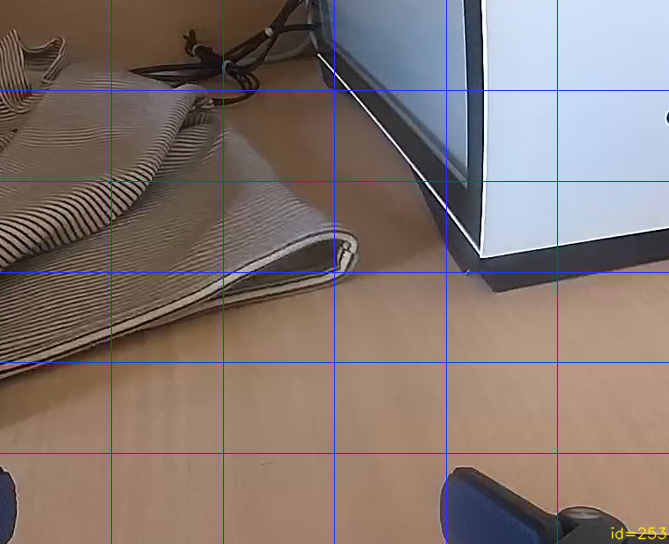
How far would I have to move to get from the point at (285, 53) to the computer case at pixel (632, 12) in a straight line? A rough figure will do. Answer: 0.42 m
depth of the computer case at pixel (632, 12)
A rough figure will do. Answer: 0.22 m
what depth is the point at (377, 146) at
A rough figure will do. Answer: 0.43 m
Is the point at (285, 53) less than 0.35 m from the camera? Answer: No
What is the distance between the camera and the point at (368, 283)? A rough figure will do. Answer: 0.30 m
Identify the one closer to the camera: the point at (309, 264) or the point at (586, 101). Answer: The point at (586, 101)
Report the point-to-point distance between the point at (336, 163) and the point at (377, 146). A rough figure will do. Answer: 0.04 m
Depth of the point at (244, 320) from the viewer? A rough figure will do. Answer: 0.28 m
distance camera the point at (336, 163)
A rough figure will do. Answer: 0.41 m
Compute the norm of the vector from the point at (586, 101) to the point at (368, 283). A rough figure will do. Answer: 0.13 m
